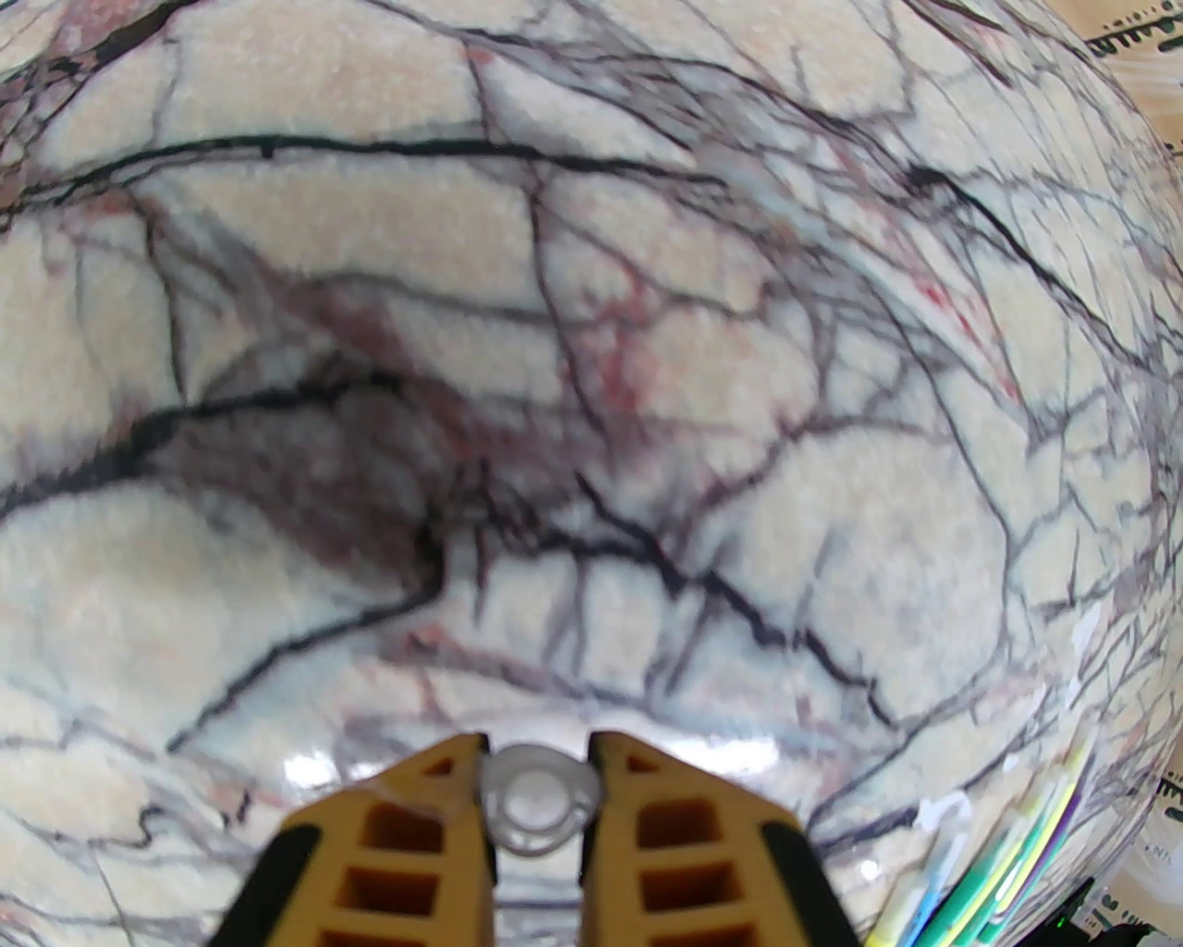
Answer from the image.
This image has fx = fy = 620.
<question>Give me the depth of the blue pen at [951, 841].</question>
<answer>169 millimeters</answer>
